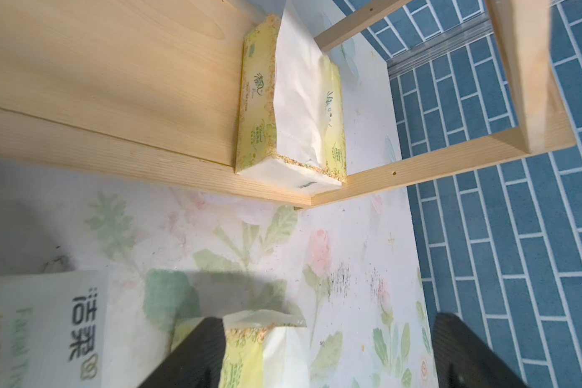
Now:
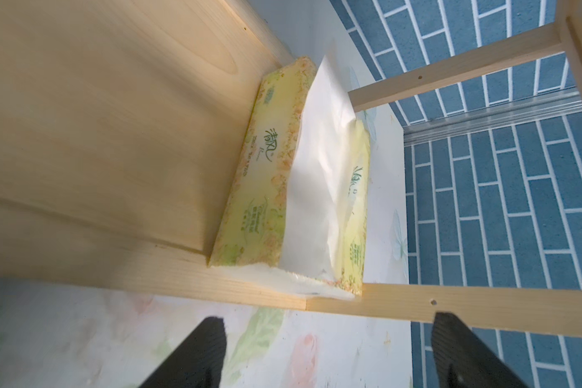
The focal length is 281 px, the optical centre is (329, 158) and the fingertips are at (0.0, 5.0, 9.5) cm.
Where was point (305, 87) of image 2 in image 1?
[275, 37]
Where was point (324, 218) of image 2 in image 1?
[306, 128]
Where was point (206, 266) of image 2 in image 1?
[234, 173]
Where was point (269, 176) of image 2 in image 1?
[262, 105]
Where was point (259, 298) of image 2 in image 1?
[274, 195]
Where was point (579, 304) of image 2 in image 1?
[482, 145]
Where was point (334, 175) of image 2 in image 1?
[312, 100]
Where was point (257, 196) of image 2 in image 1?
[256, 120]
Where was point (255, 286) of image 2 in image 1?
[271, 187]
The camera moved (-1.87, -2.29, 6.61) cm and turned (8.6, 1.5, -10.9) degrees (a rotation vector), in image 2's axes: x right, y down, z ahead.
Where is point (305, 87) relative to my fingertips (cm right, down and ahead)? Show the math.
Match in image 1: (275, 37)
Lens distortion: small, but non-square pixels can throw off triangulation
Depth ≈ 16.3 cm
Right of the camera ≈ -1.4 cm
Down from the camera ≈ -3.9 cm
Offset = (right, down, depth) − fingertips = (-1.4, -3.9, 16.3) − (0.0, 5.0, 9.5) = (-1.4, -8.9, 6.8) cm
Is that point where the fingertips would close? no
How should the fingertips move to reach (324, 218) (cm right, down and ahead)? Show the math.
Match in image 1: (306, 128)
Lens distortion: small, but non-square pixels can throw off triangulation
Depth ≈ 15.2 cm
Right of the camera ≈ -0.2 cm
Down from the camera ≈ 3.0 cm
Offset = (right, down, depth) − fingertips = (-0.2, 3.0, 15.2) − (0.0, 5.0, 9.5) = (-0.2, -2.0, 5.7) cm
Is that point where the fingertips would close? no
